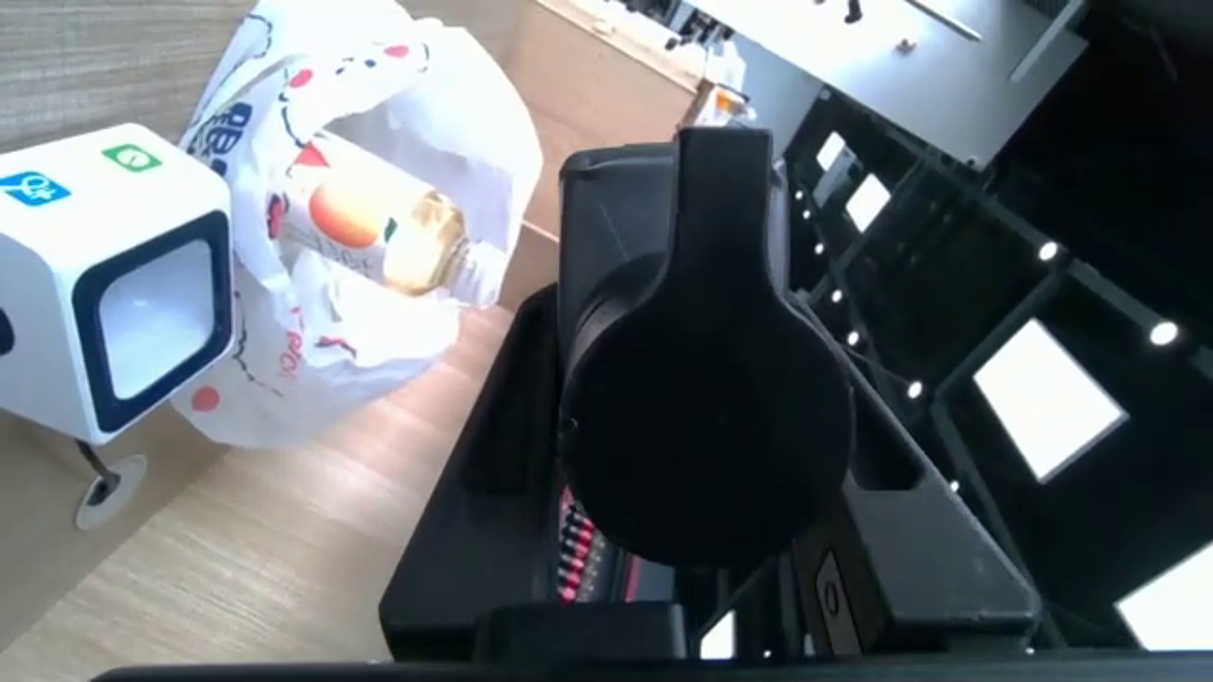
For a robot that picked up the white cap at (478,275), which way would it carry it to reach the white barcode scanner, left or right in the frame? left
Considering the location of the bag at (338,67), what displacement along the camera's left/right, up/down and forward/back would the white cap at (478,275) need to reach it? left by 6.4 cm, up by 10.4 cm, back by 4.1 cm
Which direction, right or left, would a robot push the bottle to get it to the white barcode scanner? left
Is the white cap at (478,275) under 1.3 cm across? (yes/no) no
